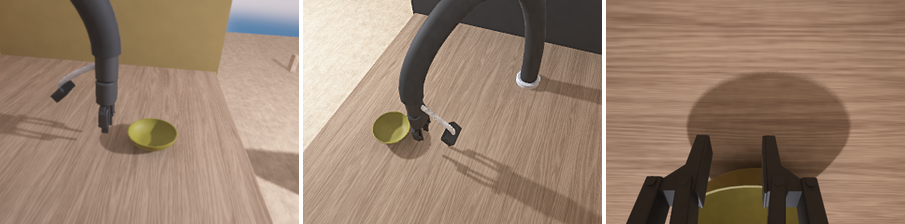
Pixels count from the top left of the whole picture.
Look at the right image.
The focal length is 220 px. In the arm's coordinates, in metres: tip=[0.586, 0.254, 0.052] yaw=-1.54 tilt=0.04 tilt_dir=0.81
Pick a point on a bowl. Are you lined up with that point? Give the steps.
Bowl: pixel (738, 199)
Going straight down, the gripper lands at: (741, 102)
Gap right in the image ≈ -0.009 m
Gap up in the image ≈ -0.148 m
Image right, in the arm's axes = (cos(yaw), sin(yaw)) = (cos(-1.54), sin(-1.54)) = (0.031, -1.000)
Image up, in the arm's axes = (-sin(yaw), cos(yaw)) = (1.000, 0.031)
Move = gap right × image right + gap up × image up = -0.009 × (0.031, -1.000) + (-0.148) × (1.000, 0.031) = (-0.148, 0.004) m
New position = tip + move = (0.586, 0.254) + (-0.148, 0.004) = (0.438, 0.258) m
Length of the move = √((-0.148)² + 0.004²) = 0.148 m
Lined up (within 0.02 m)? 0.148 ≥ 0.02, so no
